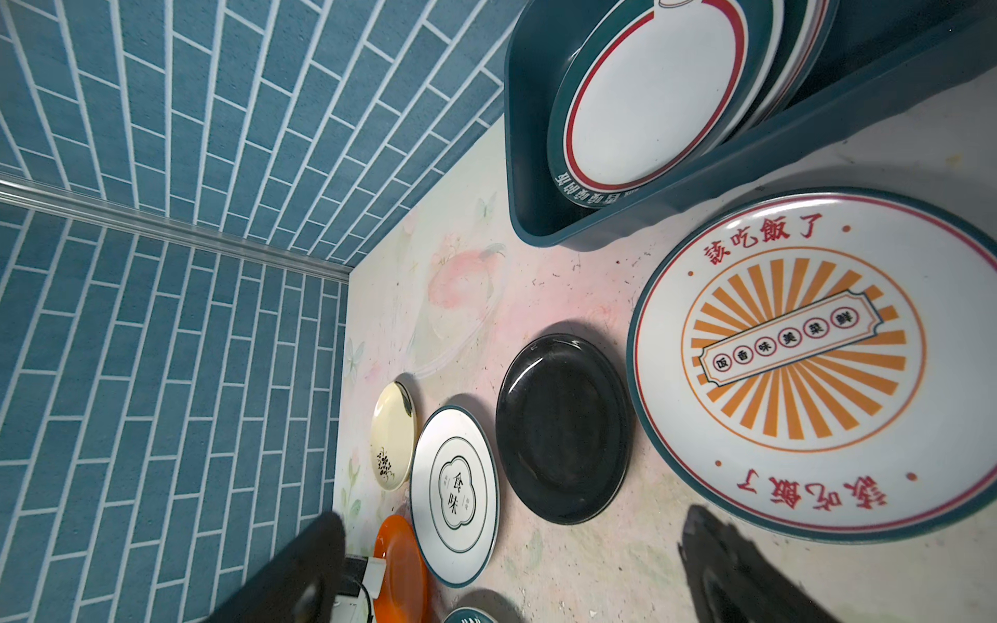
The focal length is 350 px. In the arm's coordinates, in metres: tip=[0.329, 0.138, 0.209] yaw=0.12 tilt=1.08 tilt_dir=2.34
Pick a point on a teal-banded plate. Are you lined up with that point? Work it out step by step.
Teal-banded plate: at (666, 72)
Going straight down, the gripper lands at: (735, 479)
Offset right in the picture ~ 0.014 m (as if seen from straight overhead; perspective puts the point's pixel left of the landing spot)
Offset up in the picture ~ 0.274 m
Picture right, in the arm's axes = (cos(yaw), sin(yaw)) = (cos(0.12), sin(0.12)) = (0.993, 0.120)
Picture up, in the arm's axes = (-sin(yaw), cos(yaw)) = (-0.120, 0.993)
Move = offset right * picture right + offset up * picture up = 0.014 * (0.993, 0.120) + 0.274 * (-0.120, 0.993) = (-0.019, 0.274) m
New position = tip + move = (0.329, 0.138) + (-0.019, 0.274) = (0.310, 0.412) m
Length of the move = sqrt((-0.019)**2 + 0.274**2) = 0.275 m
Lined up (within 0.02 m)? 0.275 >= 0.02, so no
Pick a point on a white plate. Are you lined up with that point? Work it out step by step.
White plate: at (455, 476)
Going straight down, the gripper lands at: (735, 479)
Offset right in the picture ~ -0.308 m
Offset up in the picture ~ -0.013 m
Picture right, in the arm's axes = (cos(yaw), sin(yaw)) = (cos(0.12), sin(0.12)) = (0.993, 0.120)
Picture up, in the arm's axes = (-sin(yaw), cos(yaw)) = (-0.120, 0.993)
Move = offset right * picture right + offset up * picture up = -0.308 * (0.993, 0.120) + (-0.013) * (-0.120, 0.993) = (-0.304, -0.050) m
New position = tip + move = (0.329, 0.138) + (-0.304, -0.050) = (0.025, 0.088) m
Length of the move = sqrt((-0.304)**2 + (-0.050)**2) = 0.308 m
Lined up (within 0.02 m)? 0.308 >= 0.02, so no
